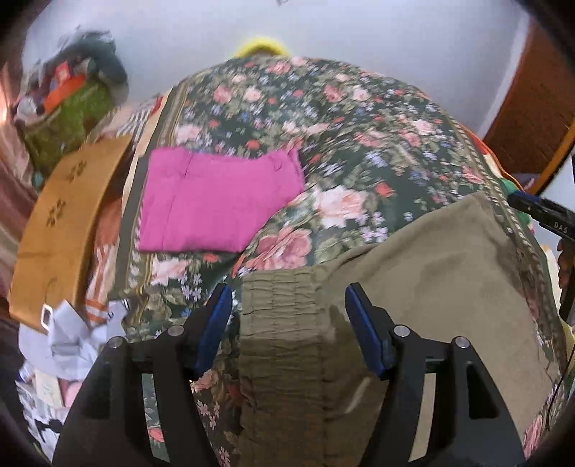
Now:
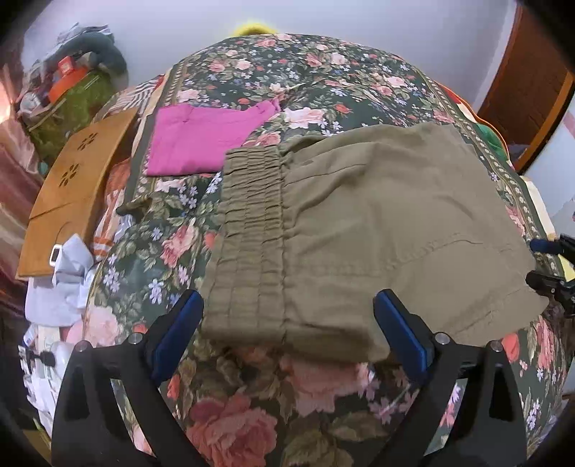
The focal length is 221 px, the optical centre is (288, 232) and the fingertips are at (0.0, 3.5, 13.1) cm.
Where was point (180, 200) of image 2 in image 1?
[182, 294]
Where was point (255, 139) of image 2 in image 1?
[276, 235]
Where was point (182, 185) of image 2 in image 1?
[183, 274]
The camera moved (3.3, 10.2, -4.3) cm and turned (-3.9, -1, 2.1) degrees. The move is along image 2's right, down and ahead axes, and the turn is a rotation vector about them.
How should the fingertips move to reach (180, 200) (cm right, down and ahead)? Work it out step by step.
Same point in image 1: (182, 294)
Lens distortion: too large to triangulate
Depth by eye ≈ 27.5 cm
Right of the camera ≈ -14.8 cm
Down from the camera ≈ -4.2 cm
From the fingertips = (right, down, depth) − fingertips = (-14.8, -4.2, 27.5) − (0.0, 3.5, 13.1) = (-14.8, -7.7, 14.4) cm
Would the fingertips close on that exact spot? no
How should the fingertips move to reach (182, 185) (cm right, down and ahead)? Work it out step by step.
Same point in image 1: (183, 274)
Lens distortion: too large to triangulate
Depth by eye ≈ 28.1 cm
Right of the camera ≈ -14.9 cm
Down from the camera ≈ -6.6 cm
From the fingertips = (right, down, depth) − fingertips = (-14.9, -6.6, 28.1) − (0.0, 3.5, 13.1) = (-14.9, -10.1, 15.0) cm
Would the fingertips close on that exact spot? no
